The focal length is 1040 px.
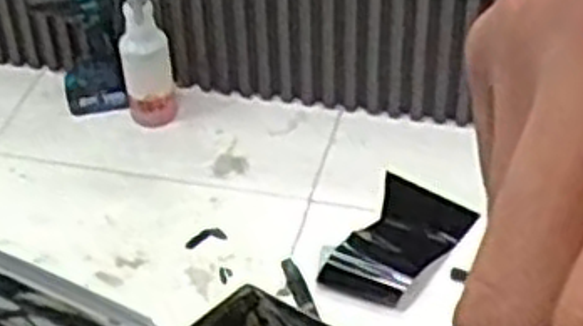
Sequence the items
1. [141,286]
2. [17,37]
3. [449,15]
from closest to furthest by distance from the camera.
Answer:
[141,286] < [449,15] < [17,37]

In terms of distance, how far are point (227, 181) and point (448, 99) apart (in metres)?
0.402

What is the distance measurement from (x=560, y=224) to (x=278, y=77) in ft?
5.523

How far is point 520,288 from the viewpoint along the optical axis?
0.470ft

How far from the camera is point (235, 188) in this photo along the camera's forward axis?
1.740 meters

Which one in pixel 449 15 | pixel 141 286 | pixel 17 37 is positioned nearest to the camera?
pixel 141 286

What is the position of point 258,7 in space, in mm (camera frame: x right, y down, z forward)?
(-55, -259, 1729)

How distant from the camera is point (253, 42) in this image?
1.781m

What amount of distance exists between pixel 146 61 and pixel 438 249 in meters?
0.568

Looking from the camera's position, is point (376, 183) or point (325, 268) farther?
point (376, 183)

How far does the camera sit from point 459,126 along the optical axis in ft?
5.801

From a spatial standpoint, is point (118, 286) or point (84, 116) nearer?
point (118, 286)

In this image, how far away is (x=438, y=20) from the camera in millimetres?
1764

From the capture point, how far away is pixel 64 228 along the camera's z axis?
1670 mm

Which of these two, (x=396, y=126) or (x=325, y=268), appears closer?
(x=325, y=268)

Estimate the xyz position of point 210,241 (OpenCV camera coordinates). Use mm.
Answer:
(-128, 124, 1627)

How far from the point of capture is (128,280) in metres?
1.592

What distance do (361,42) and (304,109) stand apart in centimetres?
15.9

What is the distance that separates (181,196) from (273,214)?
159 mm

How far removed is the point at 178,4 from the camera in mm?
1690

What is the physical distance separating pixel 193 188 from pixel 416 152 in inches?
15.29

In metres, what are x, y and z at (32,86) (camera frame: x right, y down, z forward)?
(-0.481, -0.144, 1.908)

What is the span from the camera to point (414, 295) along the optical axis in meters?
1.549
